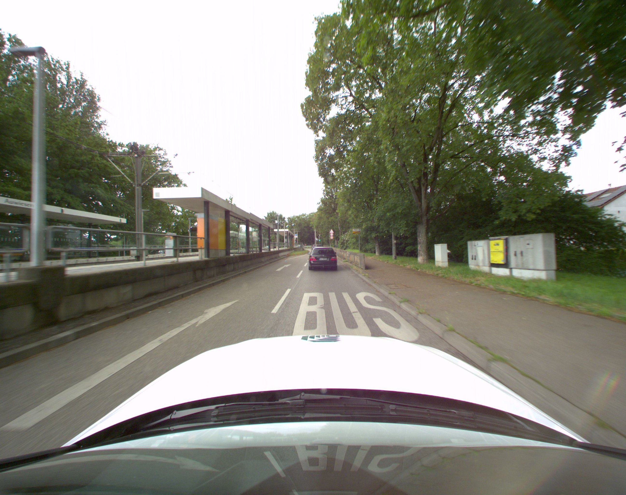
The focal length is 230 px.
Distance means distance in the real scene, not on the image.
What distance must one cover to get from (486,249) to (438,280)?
278cm

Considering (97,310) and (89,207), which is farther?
(89,207)

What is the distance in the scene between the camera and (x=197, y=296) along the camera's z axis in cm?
720

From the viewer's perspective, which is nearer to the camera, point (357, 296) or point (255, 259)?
point (357, 296)

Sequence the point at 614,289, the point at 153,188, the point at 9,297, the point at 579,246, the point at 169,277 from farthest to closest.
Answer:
the point at 579,246
the point at 153,188
the point at 169,277
the point at 614,289
the point at 9,297

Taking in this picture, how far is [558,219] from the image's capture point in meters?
12.4

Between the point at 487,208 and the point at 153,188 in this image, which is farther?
the point at 487,208

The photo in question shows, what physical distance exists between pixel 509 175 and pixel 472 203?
5550 millimetres

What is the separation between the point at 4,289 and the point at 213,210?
9196mm

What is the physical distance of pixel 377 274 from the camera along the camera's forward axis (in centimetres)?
1100

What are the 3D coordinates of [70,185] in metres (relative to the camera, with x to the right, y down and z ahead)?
(-24.99, -6.06, 23.74)

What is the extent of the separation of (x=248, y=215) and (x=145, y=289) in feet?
32.5

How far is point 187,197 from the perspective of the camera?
9.25 m

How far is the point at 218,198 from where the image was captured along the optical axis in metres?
10.9

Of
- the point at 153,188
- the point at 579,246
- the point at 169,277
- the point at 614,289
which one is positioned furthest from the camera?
the point at 579,246

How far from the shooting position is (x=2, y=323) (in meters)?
3.42

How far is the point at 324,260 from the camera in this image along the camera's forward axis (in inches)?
528

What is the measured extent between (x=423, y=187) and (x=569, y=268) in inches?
306

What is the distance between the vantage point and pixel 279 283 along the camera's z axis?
380 inches

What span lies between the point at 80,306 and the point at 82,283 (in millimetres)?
466

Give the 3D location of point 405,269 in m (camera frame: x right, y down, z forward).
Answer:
(4.59, 1.19, 12.25)

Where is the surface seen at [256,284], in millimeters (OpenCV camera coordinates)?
(-2412, 1499, 9317)

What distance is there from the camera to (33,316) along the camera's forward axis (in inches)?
149
